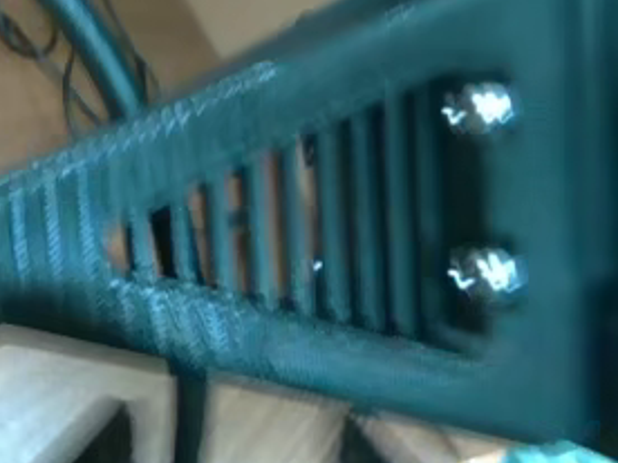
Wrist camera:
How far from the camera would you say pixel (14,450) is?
48.5 centimeters
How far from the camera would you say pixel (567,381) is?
9.8 centimeters
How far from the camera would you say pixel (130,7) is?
83.7 centimeters
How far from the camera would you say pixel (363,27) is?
8.7 centimeters
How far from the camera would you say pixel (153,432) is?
59.2 centimeters
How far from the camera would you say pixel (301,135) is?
8.9 centimeters
